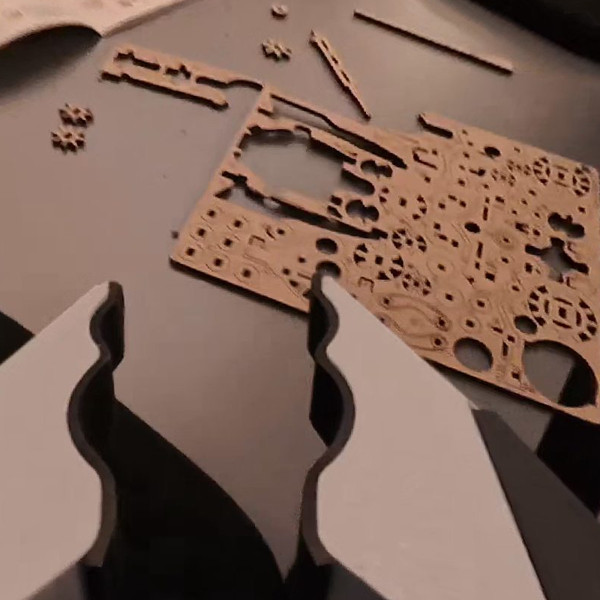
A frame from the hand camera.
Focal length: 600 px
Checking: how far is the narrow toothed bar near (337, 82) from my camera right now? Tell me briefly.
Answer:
0.355m.
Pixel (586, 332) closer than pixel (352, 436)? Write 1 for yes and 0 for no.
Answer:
0
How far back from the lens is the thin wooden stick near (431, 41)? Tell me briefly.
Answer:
Roughly 0.406m.
